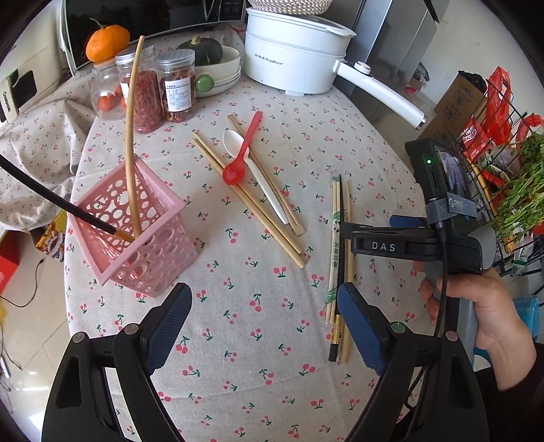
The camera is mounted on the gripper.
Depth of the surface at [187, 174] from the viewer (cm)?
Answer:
25.7 cm.
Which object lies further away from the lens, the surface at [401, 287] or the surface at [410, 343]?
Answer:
The surface at [401, 287].
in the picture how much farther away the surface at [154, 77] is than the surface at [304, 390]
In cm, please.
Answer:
4.5 cm.
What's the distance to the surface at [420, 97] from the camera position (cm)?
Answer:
166.8 cm.
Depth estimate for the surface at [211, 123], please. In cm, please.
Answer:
30.5 cm.
